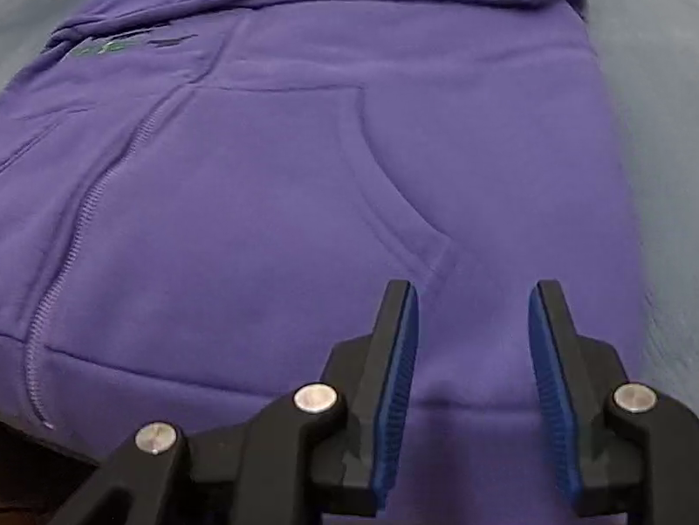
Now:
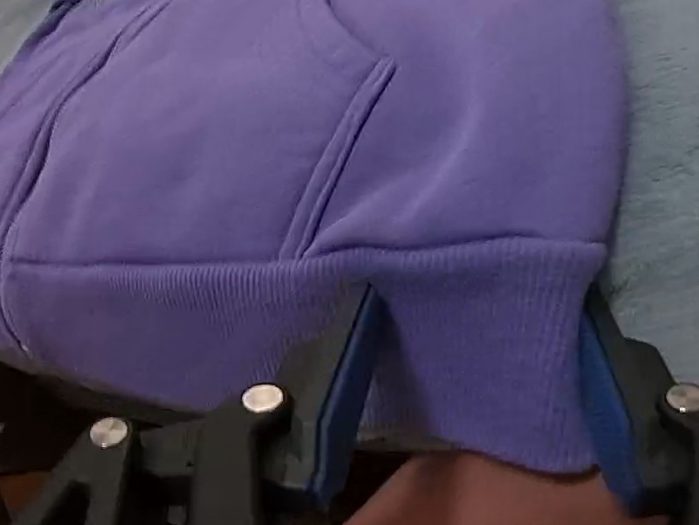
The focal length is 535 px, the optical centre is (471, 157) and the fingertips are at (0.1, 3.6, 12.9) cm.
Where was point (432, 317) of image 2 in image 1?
[497, 462]
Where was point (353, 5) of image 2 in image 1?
[397, 159]
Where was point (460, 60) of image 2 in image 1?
[504, 250]
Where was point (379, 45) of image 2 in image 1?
[433, 218]
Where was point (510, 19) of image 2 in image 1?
[550, 214]
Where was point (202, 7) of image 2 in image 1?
[233, 113]
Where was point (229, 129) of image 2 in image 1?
[301, 278]
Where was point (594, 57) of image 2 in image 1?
[616, 258]
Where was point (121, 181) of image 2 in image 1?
[183, 301]
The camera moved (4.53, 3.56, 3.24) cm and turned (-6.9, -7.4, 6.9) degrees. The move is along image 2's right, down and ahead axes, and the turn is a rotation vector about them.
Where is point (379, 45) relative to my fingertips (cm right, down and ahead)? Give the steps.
Match in image 1: (433, 218)
Lens distortion: small
Without the rotation = (433, 218) rotated by (6.9, 7.4, -6.9) degrees = (506, 153)
Disparity in x = 506 − 379 = 127 px
Pixels from centre = 506 − 471 = 35 px
Depth = (focal length × move right − pixels from centre × move ahead) ÷ disparity = (535 × 4.53 − 35 × 3.24) ÷ 127 = (2423.55 − 113.4) ÷ 127 = 2310.15 ÷ 127 = 18.2 cm
Right of the camera = (x − centre x) × depth ÷ focal length = (379 − 471) × 18.2 ÷ 535 = -3.1 cm
Down from the camera = (y − centre y) × depth ÷ focal length = (45 − 157) × 18.2 ÷ 535 = -3.8 cm
From the fingertips = (right, down, depth) − fingertips = (-3.1, -3.8, 18.2) − (0.1, 3.6, 12.9) = (-3.2, -7.4, 5.3) cm
If I closed now, would that point be between the fingertips? no
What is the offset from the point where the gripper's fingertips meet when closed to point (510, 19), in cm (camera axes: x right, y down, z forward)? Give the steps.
Match in image 1: (550, 214)
Lens distortion: small
Without the rotation = (550, 214) rotated by (6.9, 7.4, -6.9) degrees = (624, 136)
Disparity in y = 136 − 19 = 117 px
Pixels from centre = 136 − 157 = -21 px
Depth = (focal length × move down − pixels from centre × move ahead) ÷ disparity = (535 × 3.56 − (-21) × 3.24) ÷ 117 = (1904.6 − (-68.04)) ÷ 117 = 1972.64 ÷ 117 = 16.9 cm
Right of the camera = (x − centre x) × depth ÷ focal length = (510 − 471) × 16.9 ÷ 535 = 1.2 cm
Down from the camera = (y − centre y) × depth ÷ focal length = (19 − 157) × 16.9 ÷ 535 = -4.4 cm
From the fingertips = (right, down, depth) − fingertips = (1.2, -4.4, 16.9) − (0.1, 3.6, 12.9) = (1.1, -8.0, 4.0) cm
If I closed now, would that point be between the fingertips? no
